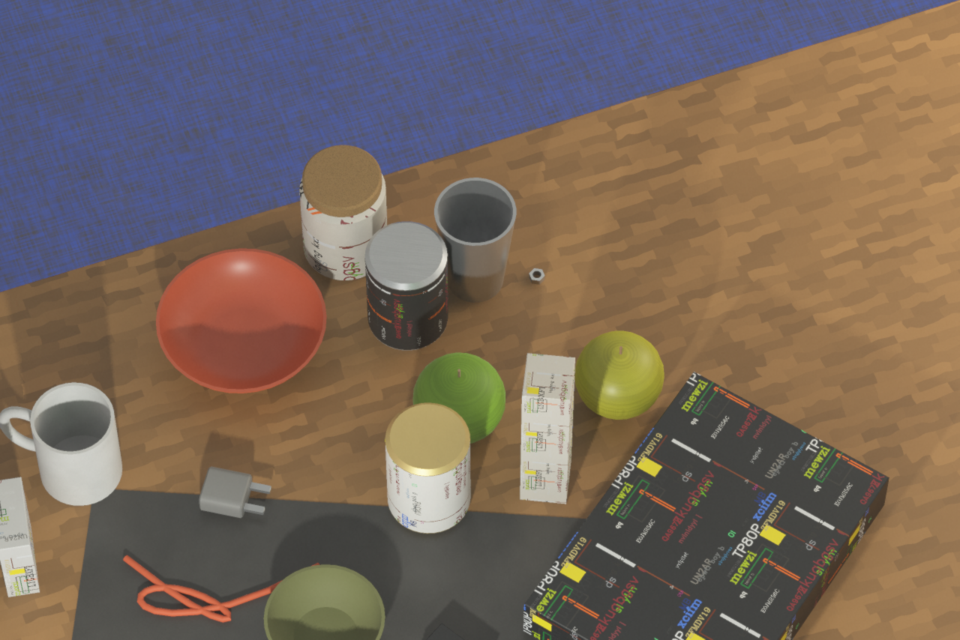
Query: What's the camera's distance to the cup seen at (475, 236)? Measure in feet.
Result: 11.5
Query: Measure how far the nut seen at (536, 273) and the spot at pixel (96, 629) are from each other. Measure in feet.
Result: 1.8
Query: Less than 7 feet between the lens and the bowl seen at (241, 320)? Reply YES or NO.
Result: NO
